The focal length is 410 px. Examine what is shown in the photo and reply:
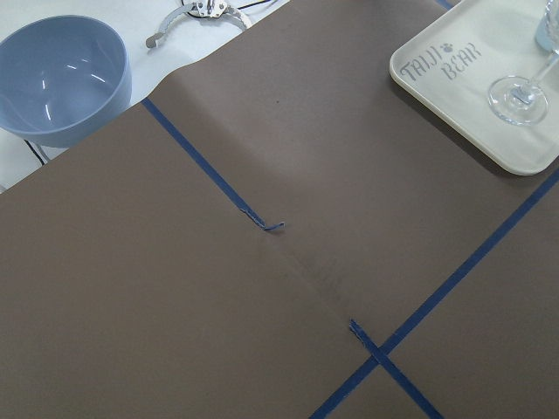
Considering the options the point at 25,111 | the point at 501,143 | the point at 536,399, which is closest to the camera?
the point at 536,399

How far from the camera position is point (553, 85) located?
0.497 m

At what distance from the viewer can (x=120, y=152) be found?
48.0 centimetres

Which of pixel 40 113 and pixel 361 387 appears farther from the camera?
pixel 40 113

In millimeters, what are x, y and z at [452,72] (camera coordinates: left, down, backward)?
(-217, -175, -510)

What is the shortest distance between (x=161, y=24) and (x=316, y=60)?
0.993 feet

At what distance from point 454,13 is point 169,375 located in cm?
56.1

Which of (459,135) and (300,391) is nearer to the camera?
(300,391)

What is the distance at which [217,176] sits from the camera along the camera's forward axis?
1.526ft

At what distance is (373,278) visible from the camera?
415 millimetres

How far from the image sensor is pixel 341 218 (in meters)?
0.441

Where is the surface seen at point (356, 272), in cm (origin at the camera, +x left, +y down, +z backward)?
(-7.9, 6.3, -41.8)

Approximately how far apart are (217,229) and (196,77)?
0.690 feet

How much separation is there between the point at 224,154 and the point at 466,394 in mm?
349

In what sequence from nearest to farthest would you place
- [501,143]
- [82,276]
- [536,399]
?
[536,399]
[82,276]
[501,143]

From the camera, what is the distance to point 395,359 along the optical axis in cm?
38.5

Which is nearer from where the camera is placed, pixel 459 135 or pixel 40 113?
pixel 459 135

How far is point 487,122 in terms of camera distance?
0.480 meters

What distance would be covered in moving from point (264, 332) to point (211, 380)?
2.58 inches

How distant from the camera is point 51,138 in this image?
508 millimetres

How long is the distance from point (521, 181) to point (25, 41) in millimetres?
657

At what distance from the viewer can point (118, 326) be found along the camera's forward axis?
40.5 centimetres

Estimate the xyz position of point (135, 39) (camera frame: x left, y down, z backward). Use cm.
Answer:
(23.7, -28.3, -66.6)
